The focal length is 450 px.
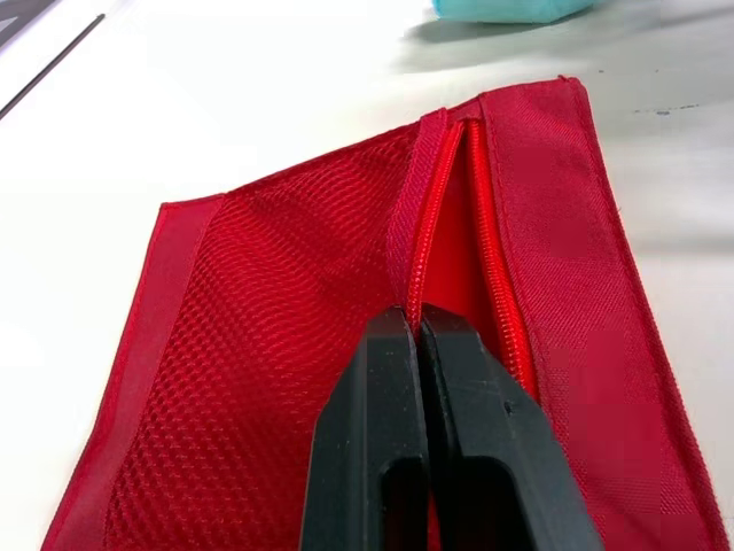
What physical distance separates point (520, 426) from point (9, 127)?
497mm

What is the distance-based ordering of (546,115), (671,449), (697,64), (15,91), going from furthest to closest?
(15,91) > (697,64) > (546,115) > (671,449)

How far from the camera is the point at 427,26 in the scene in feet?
0.882

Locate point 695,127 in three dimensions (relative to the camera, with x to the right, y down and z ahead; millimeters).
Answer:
(122, -56, 167)

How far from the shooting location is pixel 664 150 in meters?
0.164

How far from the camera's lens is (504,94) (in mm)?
136

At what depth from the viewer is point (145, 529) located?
11.0 cm

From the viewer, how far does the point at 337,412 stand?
0.065 m

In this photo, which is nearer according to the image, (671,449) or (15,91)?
(671,449)

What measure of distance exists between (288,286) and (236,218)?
4.4 centimetres

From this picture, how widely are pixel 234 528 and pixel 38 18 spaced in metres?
0.551

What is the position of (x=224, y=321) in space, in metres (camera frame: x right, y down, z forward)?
(-0.045, 0.013, 0.139)

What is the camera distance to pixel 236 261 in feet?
0.503

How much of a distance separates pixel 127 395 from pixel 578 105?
167mm

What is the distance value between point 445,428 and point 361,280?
7.0cm

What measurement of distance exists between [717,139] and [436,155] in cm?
11.4

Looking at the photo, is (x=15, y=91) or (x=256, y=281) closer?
(x=256, y=281)

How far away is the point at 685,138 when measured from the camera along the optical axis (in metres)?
0.165

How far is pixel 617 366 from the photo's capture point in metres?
0.100

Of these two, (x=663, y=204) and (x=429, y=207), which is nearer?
(x=429, y=207)

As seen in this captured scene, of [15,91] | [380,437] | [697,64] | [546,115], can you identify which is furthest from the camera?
[15,91]

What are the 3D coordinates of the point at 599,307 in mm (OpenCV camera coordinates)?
(55, 7, 107)

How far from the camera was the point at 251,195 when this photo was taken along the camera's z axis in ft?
0.567
